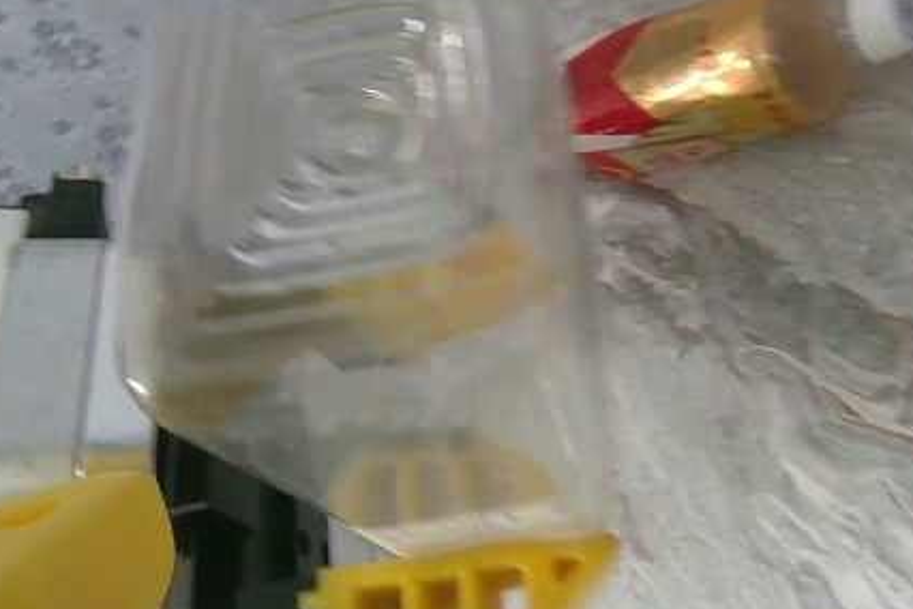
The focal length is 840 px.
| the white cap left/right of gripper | right |
